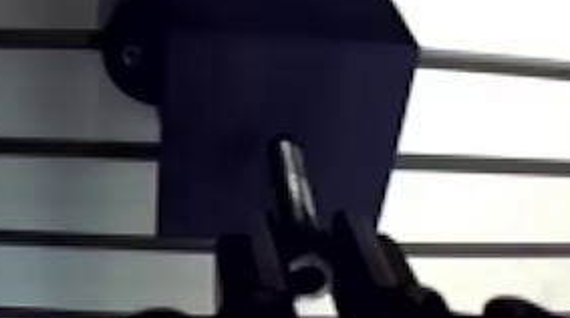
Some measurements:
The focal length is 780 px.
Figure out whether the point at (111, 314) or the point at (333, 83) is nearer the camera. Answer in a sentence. The closer one is the point at (333, 83).
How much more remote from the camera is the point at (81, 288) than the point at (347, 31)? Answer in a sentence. The point at (81, 288) sits 5.1 inches further back.
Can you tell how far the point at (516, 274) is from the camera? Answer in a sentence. I'd say 15.1 inches.
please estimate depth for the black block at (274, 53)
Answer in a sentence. That's 8.6 inches.
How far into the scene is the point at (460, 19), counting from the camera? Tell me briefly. About 11.7 inches.
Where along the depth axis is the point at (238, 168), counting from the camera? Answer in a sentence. The camera is 9.4 inches from the point at (238, 168).
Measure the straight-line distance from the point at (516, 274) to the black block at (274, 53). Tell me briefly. Roughly 8.8 inches in a straight line.
